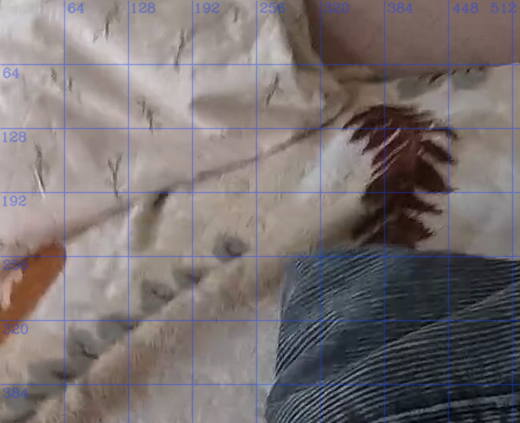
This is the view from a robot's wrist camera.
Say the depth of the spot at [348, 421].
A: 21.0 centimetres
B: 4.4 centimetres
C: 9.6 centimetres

C

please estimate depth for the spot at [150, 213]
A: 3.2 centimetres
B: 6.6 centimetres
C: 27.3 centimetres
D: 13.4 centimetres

C

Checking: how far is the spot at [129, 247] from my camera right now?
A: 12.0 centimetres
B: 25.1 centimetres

B

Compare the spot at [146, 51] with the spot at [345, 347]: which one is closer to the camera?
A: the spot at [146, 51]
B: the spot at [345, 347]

B

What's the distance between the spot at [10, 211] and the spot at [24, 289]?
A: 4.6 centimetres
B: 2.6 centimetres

A

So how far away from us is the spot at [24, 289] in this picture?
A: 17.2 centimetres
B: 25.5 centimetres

B

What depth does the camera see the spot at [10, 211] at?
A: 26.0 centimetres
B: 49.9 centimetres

A

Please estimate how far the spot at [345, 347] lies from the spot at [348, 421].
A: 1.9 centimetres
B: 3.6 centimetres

A

